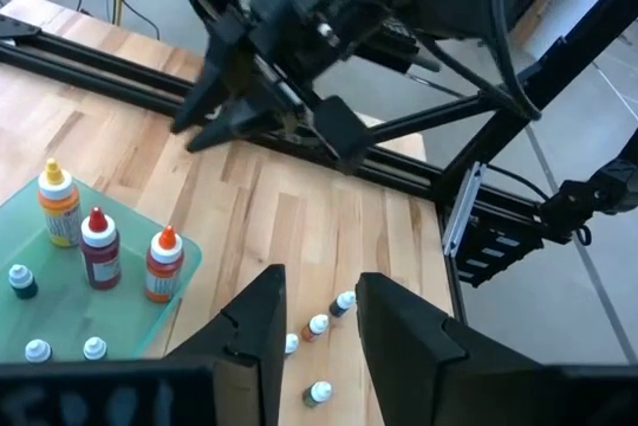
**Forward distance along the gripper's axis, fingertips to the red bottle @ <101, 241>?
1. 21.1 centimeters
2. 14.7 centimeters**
1

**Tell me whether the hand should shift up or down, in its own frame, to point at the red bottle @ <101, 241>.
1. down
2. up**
1

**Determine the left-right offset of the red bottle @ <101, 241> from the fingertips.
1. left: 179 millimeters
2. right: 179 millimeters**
1

